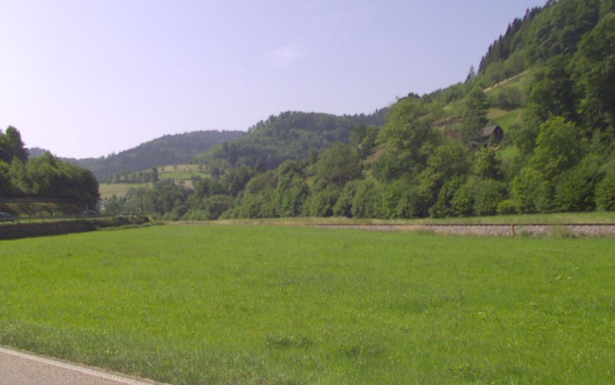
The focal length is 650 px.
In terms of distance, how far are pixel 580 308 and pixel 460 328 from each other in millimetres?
3283

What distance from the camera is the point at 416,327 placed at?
1260cm

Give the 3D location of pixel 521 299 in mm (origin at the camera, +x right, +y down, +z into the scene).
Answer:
(5052, 2471, 15748)

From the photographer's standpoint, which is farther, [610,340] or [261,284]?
[261,284]

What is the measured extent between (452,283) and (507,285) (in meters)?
1.63

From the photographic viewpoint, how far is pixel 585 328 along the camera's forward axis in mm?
12004

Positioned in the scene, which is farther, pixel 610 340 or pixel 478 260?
pixel 478 260

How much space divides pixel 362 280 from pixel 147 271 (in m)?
13.0

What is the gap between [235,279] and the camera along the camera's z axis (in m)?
24.5

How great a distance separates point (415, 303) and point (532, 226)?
138 ft

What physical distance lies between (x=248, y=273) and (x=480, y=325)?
14676 mm

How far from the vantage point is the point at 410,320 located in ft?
44.1

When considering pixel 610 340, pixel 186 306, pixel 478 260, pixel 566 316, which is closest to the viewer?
pixel 610 340

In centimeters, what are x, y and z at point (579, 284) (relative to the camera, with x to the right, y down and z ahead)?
(751, 250, 1852)

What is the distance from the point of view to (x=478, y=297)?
16.5 meters

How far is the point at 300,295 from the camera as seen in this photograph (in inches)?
706

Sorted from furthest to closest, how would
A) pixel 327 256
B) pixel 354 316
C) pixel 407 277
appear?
1. pixel 327 256
2. pixel 407 277
3. pixel 354 316

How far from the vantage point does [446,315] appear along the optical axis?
45.1ft

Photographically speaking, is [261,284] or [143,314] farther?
[261,284]

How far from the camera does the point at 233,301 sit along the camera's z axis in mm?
17285

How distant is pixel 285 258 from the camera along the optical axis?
33.9 m

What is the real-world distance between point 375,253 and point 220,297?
17354 mm

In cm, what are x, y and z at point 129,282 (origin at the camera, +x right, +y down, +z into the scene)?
(-725, 355, 2576)
